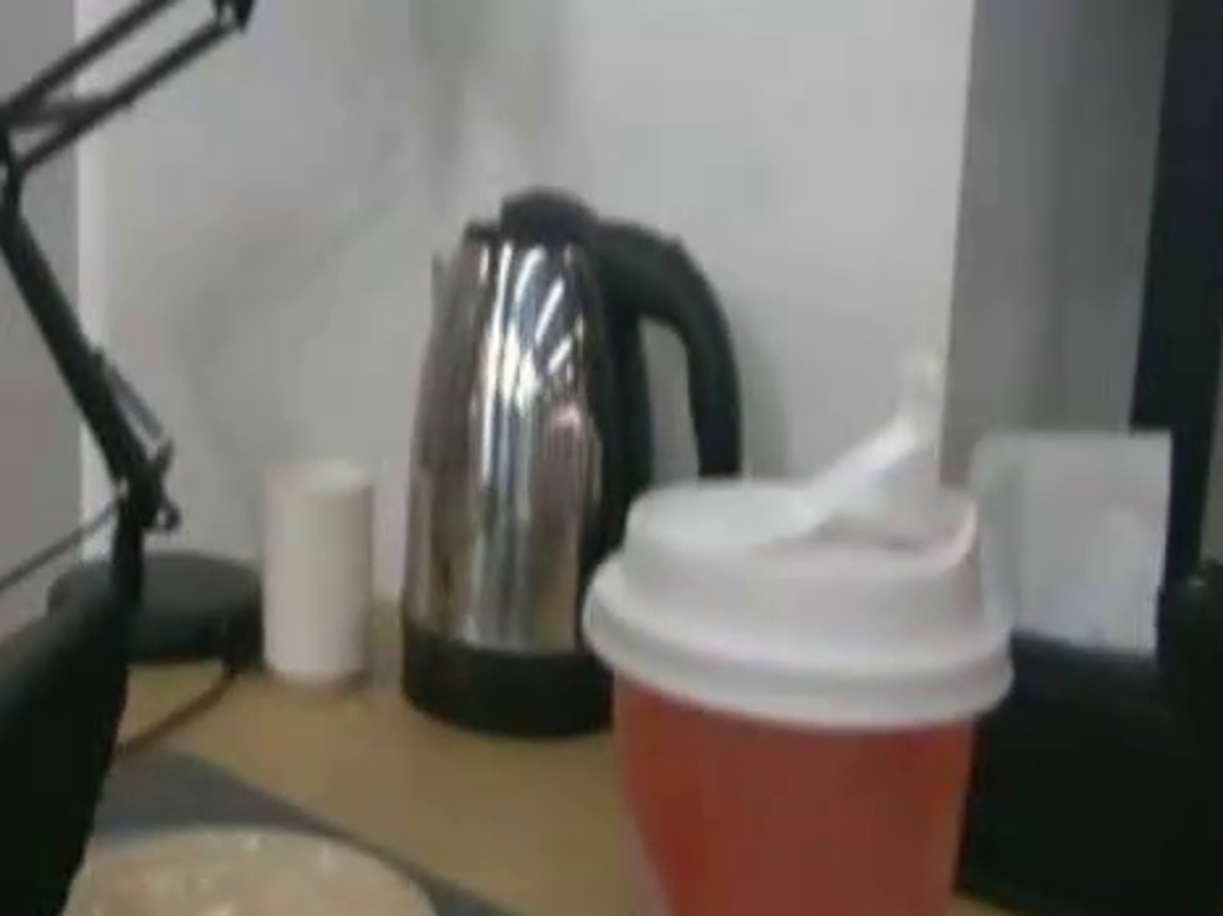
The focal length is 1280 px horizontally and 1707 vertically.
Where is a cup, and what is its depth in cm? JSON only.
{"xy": [321, 576], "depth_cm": 80.5}
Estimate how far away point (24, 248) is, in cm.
90.3
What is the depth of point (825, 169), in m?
0.756
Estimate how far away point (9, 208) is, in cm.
90.1
